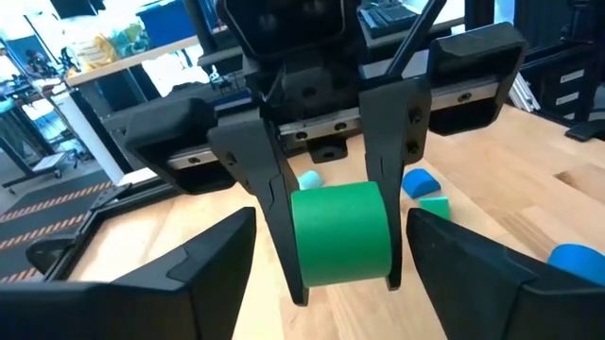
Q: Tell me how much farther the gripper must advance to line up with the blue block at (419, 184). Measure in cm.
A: For the fingertips to be even with the blue block at (419, 184), the arm must advance 24.3 cm.
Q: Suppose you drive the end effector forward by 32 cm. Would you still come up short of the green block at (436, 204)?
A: no
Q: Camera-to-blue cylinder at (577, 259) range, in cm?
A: The z-distance from the camera to the blue cylinder at (577, 259) is 23.6 cm.
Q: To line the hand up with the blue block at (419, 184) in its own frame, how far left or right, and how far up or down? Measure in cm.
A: In the gripper's frame, pointing the fingers straight at the blue block at (419, 184) calls for a shift of 12.6 cm right and 8.2 cm down.
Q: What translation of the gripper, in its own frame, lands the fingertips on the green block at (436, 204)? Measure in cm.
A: The hand-frame displacement from the fingertips to the green block at (436, 204) is 12.9 cm right, 8.7 cm down and 19.9 cm forward.
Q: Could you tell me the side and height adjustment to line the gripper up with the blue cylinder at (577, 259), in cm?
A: In the wrist camera view, aligning the jaws with the blue cylinder at (577, 259) takes a move of 20.1 cm right and 8.8 cm down.
